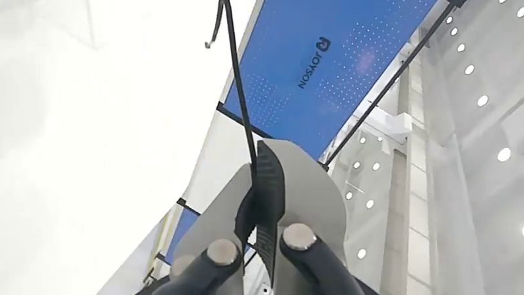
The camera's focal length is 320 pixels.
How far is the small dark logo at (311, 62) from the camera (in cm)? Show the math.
Physical span ≈ 32.8 cm
Edges: (297, 85), (327, 38)
Span in pixels = √((327 - 297)² + (85 - 38)²) = 56 px
Depth = focal length × physical span / span in pixels = 320 × 32.8 / 56 = 187.4 cm
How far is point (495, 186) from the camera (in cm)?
390.7
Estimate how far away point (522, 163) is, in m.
3.688
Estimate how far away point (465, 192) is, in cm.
427.1
